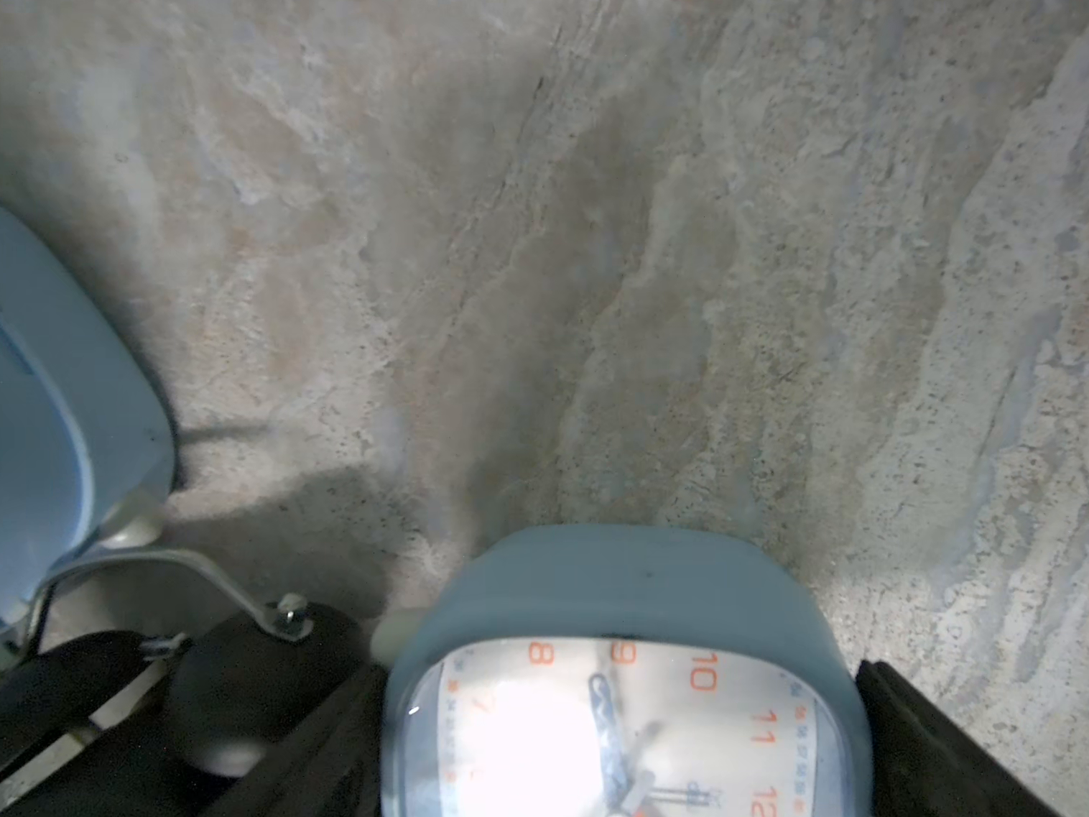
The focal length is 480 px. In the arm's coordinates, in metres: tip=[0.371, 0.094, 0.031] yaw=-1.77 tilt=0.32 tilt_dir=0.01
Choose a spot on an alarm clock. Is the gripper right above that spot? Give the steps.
Alarm clock: at (620, 705)
Spot straight below the gripper: (616, 692)
Gap right in the image ~ 0.002 m
Gap up in the image ~ 0.007 m, after correcting for the viewing angle (in raw pixels, the point is below the landing spot)
Image right, in the arm's axes = (cos(yaw), sin(yaw)) = (cos(-1.77), sin(-1.77)) = (-0.198, -0.980)
Image up, in the arm's axes = (-sin(yaw), cos(yaw)) = (0.980, -0.198)
Move = gap right * image right + gap up * image up = 0.002 * (-0.198, -0.980) + 0.007 * (0.980, -0.198) = (0.006, -0.003) m
Target = tip + move = (0.371, 0.094) + (0.006, -0.003) = (0.377, 0.091) m
Distance to move = sqrt(0.006**2 + (-0.003)**2) = 0.007 m
Lined up (within 0.02 m)? 0.007 < 0.02, so yes
